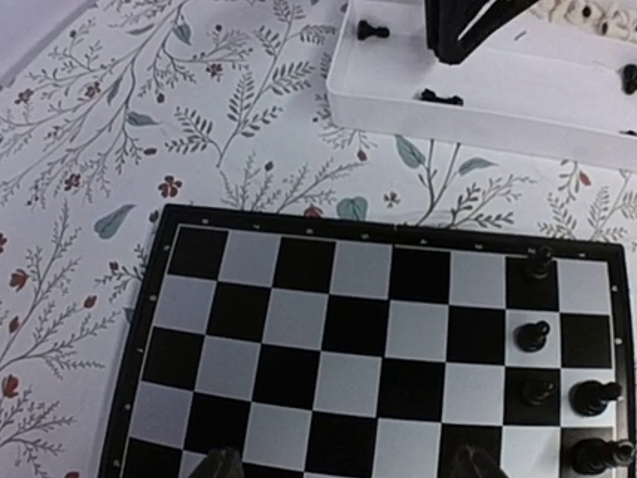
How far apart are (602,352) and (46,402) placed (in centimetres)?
32.4

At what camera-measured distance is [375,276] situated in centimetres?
27.4

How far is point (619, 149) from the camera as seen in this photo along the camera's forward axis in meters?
0.288

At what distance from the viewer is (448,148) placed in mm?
326

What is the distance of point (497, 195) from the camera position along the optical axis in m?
0.307

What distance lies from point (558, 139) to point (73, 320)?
12.96 inches

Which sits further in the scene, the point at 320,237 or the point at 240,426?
the point at 320,237

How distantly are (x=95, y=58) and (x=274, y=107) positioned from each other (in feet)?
0.597

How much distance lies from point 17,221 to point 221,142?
165 mm

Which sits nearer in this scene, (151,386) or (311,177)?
(151,386)

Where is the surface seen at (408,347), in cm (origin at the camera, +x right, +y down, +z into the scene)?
(4.6, 5.6, 25.5)

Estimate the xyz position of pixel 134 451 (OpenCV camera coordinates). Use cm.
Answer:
(-9.8, 11.3, 24.2)

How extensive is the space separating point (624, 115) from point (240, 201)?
28.7 cm

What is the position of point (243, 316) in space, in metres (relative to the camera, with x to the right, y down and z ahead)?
(-0.041, 0.042, 0.270)

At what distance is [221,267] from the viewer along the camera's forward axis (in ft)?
0.930

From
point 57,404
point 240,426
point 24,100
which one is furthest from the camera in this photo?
point 24,100

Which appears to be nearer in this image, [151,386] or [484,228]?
[151,386]

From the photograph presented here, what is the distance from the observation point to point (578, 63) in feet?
1.144

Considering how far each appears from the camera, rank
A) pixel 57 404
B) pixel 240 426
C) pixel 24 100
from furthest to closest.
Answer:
pixel 24 100 > pixel 57 404 > pixel 240 426

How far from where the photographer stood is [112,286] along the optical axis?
11.89 inches

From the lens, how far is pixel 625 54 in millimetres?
328

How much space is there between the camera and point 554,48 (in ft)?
1.129

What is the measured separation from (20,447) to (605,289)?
1.186ft
